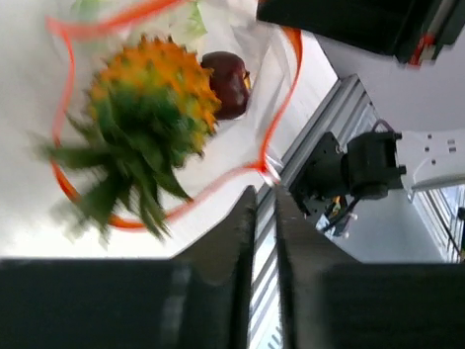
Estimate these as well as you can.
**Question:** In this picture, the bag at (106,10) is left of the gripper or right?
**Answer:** Should be left.

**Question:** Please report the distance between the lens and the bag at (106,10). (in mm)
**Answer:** I'd estimate 405 mm.

